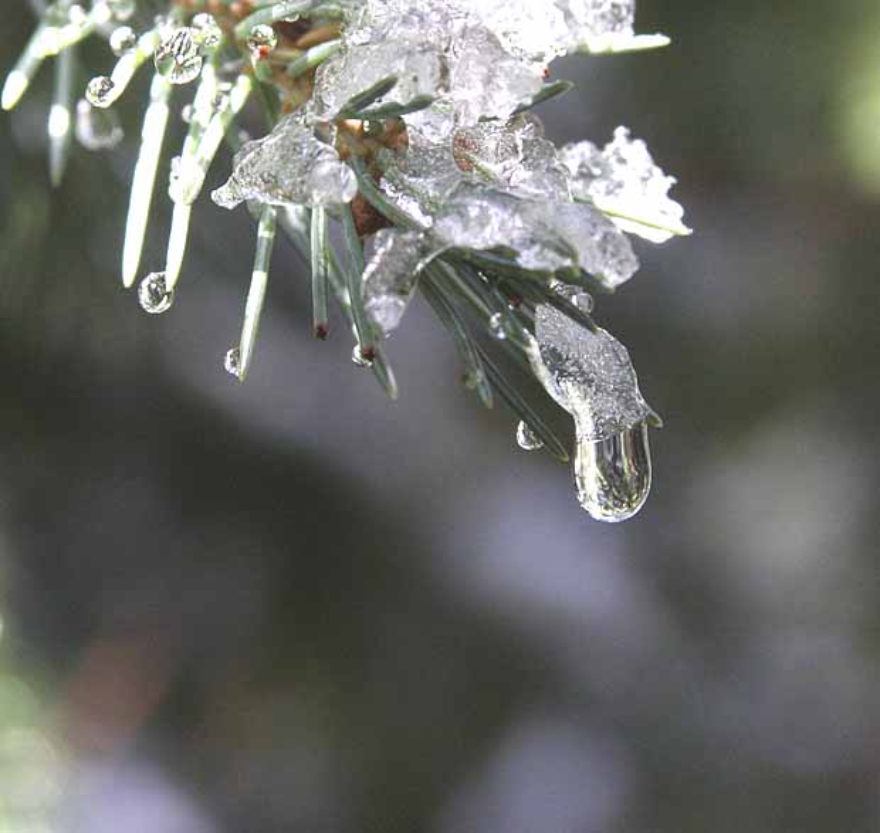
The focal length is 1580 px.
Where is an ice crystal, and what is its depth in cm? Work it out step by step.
Location: (537, 233)
Opposite edges: (443, 209), (638, 260)
Span in pixels = sqrt((638 - 443)**2 + (260 - 209)**2) = 202 px
Physical span ~ 1.3 cm
Distance from the camera = focal length * physical span / span in pixels = 1580 * 1.3 / 202 = 10.2 cm
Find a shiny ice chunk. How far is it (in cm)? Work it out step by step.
Location: (598, 412)
Opposite edges: (552, 307), (632, 514)
Span in pixels = sqrt((632 - 552)**2 + (514 - 307)**2) = 222 px
Physical span ~ 1.7 cm
Distance from the camera = focal length * physical span / span in pixels = 1580 * 1.7 / 222 = 12.1 cm
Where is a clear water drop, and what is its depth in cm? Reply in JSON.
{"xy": [613, 474], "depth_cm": 12.1}
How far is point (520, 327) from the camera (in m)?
0.12
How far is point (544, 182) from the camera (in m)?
0.12
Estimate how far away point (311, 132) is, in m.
0.11
